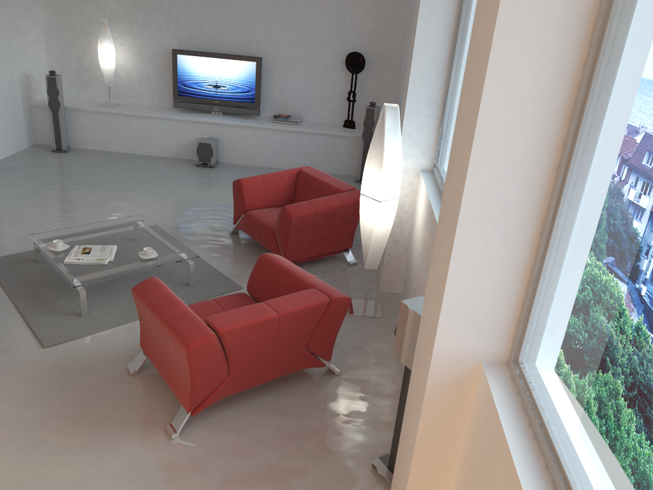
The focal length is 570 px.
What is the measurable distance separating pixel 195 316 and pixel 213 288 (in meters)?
1.80

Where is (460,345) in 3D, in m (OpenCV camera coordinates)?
(0.53, 0.40, 2.25)

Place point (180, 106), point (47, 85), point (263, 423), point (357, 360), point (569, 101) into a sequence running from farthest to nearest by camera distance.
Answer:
point (180, 106)
point (47, 85)
point (357, 360)
point (263, 423)
point (569, 101)

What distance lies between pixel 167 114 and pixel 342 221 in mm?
4303

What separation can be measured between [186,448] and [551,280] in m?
2.35

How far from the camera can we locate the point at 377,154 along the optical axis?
14.3 ft

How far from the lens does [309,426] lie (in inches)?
141

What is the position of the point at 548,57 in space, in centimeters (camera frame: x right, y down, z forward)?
(71, -60, 181)

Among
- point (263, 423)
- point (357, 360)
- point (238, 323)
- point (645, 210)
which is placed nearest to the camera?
point (645, 210)

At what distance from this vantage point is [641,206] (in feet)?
4.67

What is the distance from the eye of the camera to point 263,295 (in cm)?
413

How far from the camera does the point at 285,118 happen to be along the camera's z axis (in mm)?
8763

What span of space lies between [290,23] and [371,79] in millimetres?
1468

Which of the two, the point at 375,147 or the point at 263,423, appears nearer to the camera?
the point at 263,423

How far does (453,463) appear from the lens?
2492mm

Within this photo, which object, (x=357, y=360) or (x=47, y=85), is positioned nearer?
(x=357, y=360)

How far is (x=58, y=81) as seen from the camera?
322 inches

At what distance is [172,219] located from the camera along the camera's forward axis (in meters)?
6.49

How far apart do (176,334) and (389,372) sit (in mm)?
1694

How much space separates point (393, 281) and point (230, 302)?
176cm

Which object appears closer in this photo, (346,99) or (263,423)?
(263,423)

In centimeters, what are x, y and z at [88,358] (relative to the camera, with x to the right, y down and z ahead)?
(-169, 81, 401)

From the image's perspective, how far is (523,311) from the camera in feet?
7.02
